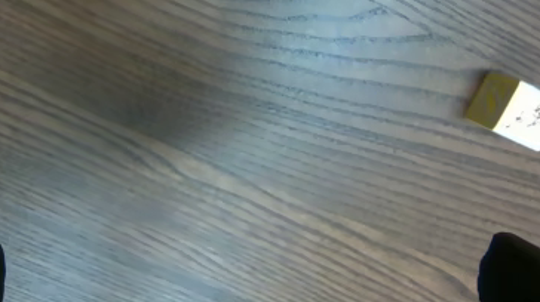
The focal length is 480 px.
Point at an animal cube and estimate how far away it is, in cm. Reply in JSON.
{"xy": [514, 108], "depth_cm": 25.1}
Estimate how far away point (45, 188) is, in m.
0.276
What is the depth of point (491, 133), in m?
0.285
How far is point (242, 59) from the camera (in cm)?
26.9
